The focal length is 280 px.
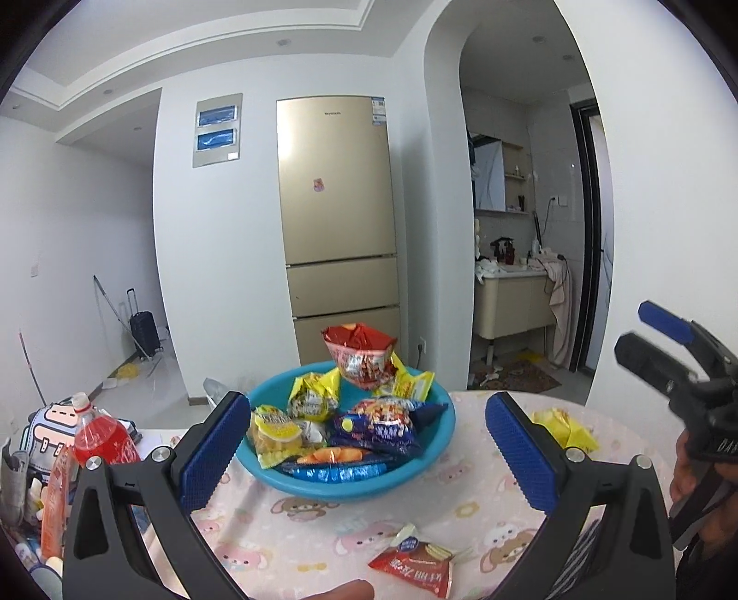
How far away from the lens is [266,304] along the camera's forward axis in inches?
68.15

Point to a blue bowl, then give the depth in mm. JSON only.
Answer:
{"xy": [429, 455], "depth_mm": 304}

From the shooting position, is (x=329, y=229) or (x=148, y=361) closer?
(x=329, y=229)

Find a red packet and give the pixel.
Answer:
(415, 561)

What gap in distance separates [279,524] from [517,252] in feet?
7.517

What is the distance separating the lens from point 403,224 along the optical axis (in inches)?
71.04

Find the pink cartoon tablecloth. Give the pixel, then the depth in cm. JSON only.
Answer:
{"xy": [323, 531], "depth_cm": 28.5}

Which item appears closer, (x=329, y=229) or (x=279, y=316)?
(x=329, y=229)

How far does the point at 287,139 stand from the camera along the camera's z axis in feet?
3.491

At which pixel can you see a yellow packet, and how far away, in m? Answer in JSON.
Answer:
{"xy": [565, 427], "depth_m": 0.316}

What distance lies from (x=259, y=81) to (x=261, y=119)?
309 mm

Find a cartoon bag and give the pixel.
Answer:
(44, 423)

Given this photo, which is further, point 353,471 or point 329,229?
point 329,229

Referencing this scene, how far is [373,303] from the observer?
1.354 meters

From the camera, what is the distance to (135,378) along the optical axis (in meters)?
2.030

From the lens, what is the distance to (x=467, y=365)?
1.678 meters

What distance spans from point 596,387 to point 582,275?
149.8cm

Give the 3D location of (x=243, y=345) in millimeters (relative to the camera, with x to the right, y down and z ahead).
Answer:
(-835, 231, 1757)

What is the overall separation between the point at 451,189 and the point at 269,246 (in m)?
1.116

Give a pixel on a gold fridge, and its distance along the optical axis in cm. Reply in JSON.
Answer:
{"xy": [339, 231], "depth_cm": 123.2}

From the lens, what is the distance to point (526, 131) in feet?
5.881

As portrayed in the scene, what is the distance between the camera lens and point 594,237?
1499 mm

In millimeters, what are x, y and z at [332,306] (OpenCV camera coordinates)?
(-168, -23, 1312)
